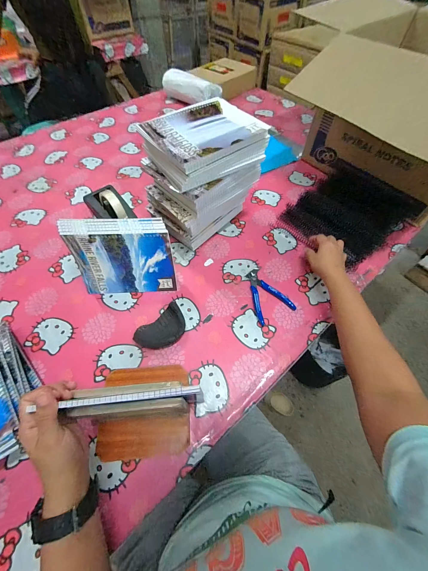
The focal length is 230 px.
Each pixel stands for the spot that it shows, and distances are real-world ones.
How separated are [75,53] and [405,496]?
1.978 m

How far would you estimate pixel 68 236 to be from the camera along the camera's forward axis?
1.381 ft

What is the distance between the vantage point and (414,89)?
446 millimetres

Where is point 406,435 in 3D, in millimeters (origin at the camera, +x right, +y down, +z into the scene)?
(204, 159, 241)

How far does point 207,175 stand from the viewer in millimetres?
417

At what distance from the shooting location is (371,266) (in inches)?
21.54

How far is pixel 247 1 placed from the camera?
176.1 cm

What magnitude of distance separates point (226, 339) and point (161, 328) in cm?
13.1

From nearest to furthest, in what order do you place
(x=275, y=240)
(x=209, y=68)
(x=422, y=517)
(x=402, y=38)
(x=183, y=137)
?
(x=422, y=517), (x=183, y=137), (x=275, y=240), (x=402, y=38), (x=209, y=68)

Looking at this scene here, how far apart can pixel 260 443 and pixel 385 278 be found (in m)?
1.619

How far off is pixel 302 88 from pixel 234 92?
618 millimetres

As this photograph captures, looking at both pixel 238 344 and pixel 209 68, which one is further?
pixel 209 68

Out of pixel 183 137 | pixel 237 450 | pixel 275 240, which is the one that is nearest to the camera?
pixel 183 137

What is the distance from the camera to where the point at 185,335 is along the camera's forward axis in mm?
458

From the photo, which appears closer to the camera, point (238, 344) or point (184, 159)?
point (184, 159)

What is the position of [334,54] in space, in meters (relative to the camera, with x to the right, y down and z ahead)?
(0.276, -0.531, 0.522)

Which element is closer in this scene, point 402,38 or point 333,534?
point 333,534

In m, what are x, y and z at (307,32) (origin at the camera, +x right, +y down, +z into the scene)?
(0.769, -2.069, 1.860)

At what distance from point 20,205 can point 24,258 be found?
0.731ft

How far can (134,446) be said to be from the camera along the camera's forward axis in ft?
1.202

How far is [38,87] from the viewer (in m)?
1.357

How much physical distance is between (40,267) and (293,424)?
1.185 metres

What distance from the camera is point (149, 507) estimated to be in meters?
0.330
